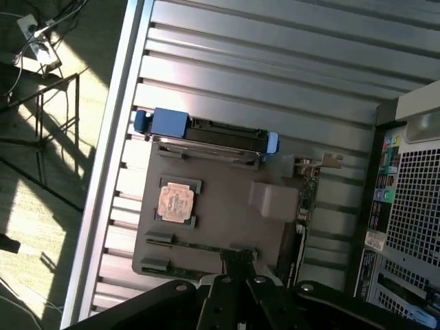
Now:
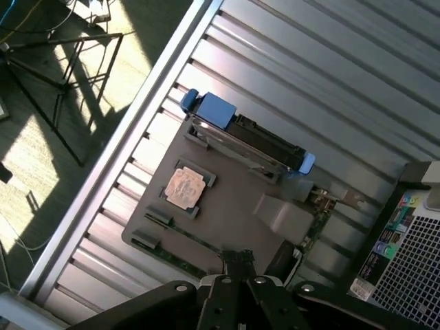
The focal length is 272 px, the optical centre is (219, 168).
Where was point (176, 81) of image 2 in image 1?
[133, 104]
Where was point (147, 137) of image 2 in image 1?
[124, 166]
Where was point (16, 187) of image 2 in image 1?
[28, 253]
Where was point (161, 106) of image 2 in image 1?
[127, 132]
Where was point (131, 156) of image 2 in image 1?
[116, 189]
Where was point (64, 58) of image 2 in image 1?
[30, 115]
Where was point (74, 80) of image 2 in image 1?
[47, 133]
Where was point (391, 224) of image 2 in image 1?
[382, 169]
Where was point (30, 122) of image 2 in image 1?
[19, 187]
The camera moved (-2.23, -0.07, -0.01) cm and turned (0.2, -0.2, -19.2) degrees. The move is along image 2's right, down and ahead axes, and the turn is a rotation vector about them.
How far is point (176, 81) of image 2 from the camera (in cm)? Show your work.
Match in image 1: (133, 104)
Lens distortion: small
With the camera's turn undone = (133, 104) rotated by (-0.2, 0.2, 19.2) degrees = (160, 81)
Shift in x = 160 − 176 = -16 px
Pixels from centre = 160 − 219 = -59 px
Depth = (focal length × move right − pixels from centre × move ahead) / shift = (272 × (-2.23) − (-59) × (-0.01)) / (-16) = (-606.56 − 0.59) / (-16) = -607.15 / (-16) = 37.9 cm
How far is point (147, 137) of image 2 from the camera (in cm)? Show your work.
Match in image 1: (124, 166)
Lens distortion: small
With the camera's turn undone = (124, 166) rotated by (-0.2, 0.2, 19.2) degrees = (131, 136)
Shift in x = 131 − 147 = -16 px
Pixels from centre = 131 − 219 = -88 px
Depth = (focal length × move right − pixels from centre × move ahead) / shift = (272 × (-2.23) − (-88) × (-0.01)) / (-16) = (-606.56 − 0.88) / (-16) = -607.44 / (-16) = 38.0 cm
